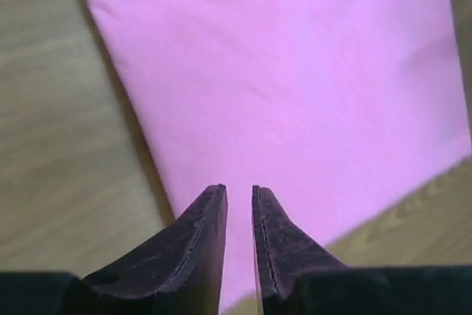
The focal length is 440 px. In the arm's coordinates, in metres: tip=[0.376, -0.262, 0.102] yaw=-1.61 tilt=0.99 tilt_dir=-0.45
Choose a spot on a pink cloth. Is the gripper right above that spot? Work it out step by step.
Pink cloth: pixel (271, 6)
Spot straight below the gripper: (159, 175)
Error right in the image ≈ 0.063 m
Error up in the image ≈ 0.093 m
Image right, in the arm's axes = (cos(yaw), sin(yaw)) = (cos(-1.61), sin(-1.61)) = (-0.039, -0.999)
Image up, in the arm's axes = (-sin(yaw), cos(yaw)) = (0.999, -0.039)
Move = error right × image right + error up × image up = 0.063 × (-0.039, -0.999) + 0.093 × (0.999, -0.039) = (0.090, -0.067) m
Goal = tip + move = (0.376, -0.262) + (0.090, -0.067) = (0.466, -0.329) m
Length of the move = √(0.090² + (-0.067)²) = 0.112 m
Lined up (within 0.02 m)? 0.112 ≥ 0.02, so no
